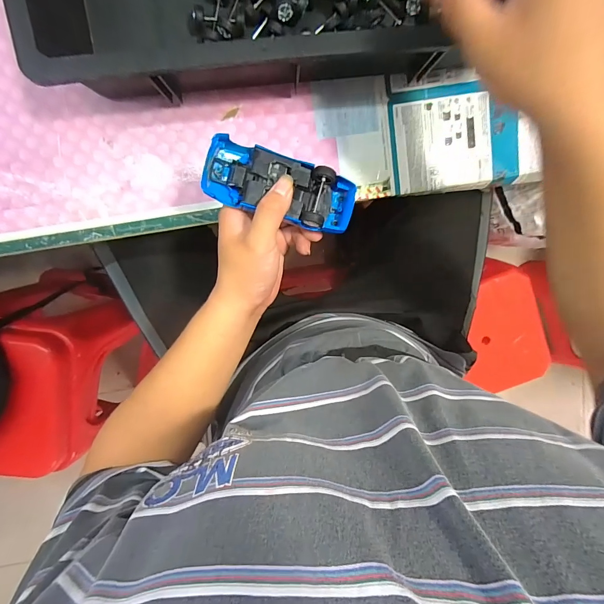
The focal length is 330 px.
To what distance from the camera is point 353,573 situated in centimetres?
16.4

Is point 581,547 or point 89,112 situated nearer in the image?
point 581,547

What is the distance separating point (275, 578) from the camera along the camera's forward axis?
17.0 cm

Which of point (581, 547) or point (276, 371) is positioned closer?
point (581, 547)

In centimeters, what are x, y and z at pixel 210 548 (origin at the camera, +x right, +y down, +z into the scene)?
(-5.1, 13.8, 18.7)

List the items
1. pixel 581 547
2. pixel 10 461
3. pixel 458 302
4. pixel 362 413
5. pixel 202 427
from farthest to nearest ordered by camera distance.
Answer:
pixel 10 461
pixel 458 302
pixel 202 427
pixel 362 413
pixel 581 547

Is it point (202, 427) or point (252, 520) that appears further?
point (202, 427)

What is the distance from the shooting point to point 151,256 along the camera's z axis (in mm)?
462

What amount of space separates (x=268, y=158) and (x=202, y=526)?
0.889 ft

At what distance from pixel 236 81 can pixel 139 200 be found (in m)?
0.169

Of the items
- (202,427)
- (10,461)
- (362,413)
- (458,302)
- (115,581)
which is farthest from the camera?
(10,461)

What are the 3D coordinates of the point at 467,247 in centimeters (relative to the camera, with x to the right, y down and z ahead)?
(26.2, -8.6, 52.5)

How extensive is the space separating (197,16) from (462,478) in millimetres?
460

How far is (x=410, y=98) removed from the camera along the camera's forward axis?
37.9cm

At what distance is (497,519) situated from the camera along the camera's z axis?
178 mm

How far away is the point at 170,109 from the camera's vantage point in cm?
36.6

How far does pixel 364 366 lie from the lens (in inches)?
12.11

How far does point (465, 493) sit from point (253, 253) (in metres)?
0.218

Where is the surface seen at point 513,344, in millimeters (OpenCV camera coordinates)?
(486, 98, 763)

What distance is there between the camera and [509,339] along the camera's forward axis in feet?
2.507

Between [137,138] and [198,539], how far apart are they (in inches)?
14.89

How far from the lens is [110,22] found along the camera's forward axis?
345 mm

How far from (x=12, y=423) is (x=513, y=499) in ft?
2.663
